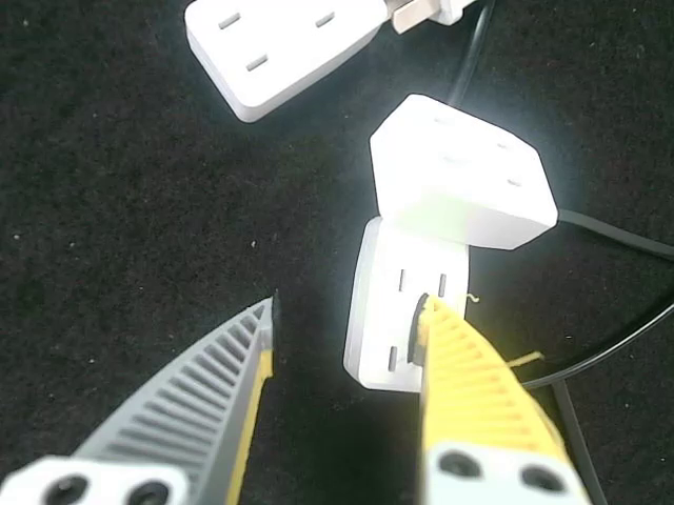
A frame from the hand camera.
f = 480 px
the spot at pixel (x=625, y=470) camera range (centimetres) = 17.0
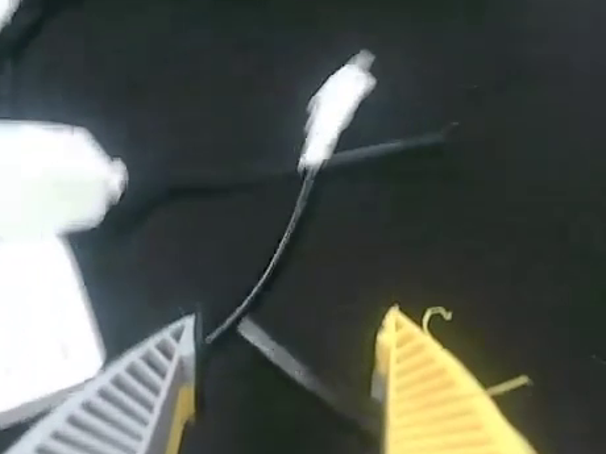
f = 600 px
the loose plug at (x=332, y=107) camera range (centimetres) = 24.1
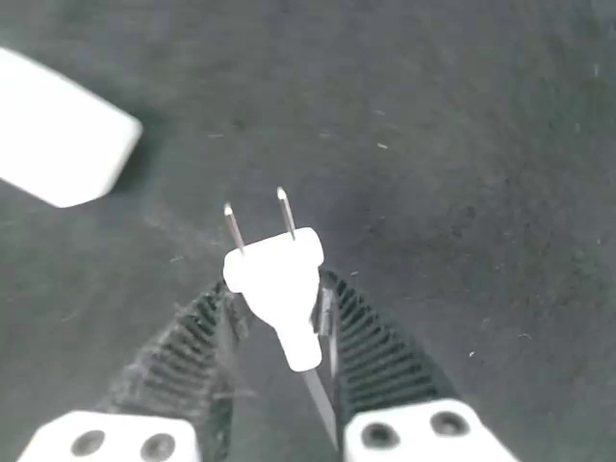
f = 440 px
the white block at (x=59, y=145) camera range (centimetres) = 14.2
